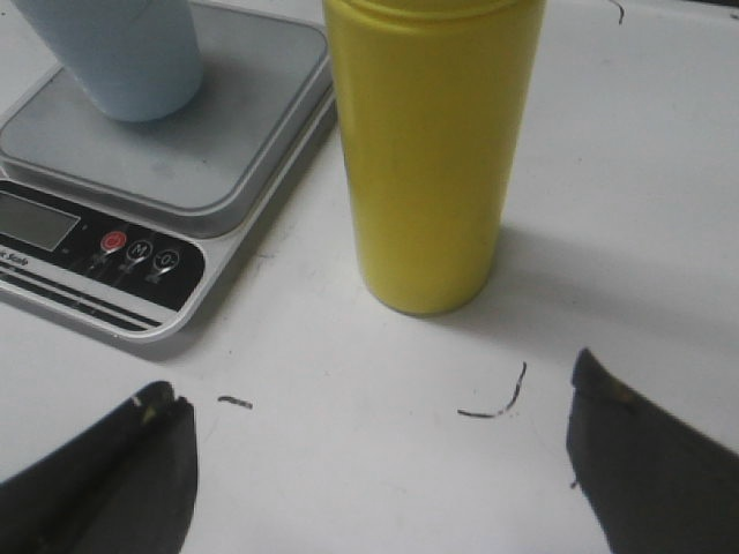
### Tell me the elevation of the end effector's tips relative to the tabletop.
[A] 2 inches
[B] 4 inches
[B] 4 inches

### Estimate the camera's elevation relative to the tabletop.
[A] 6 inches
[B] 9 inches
[B] 9 inches

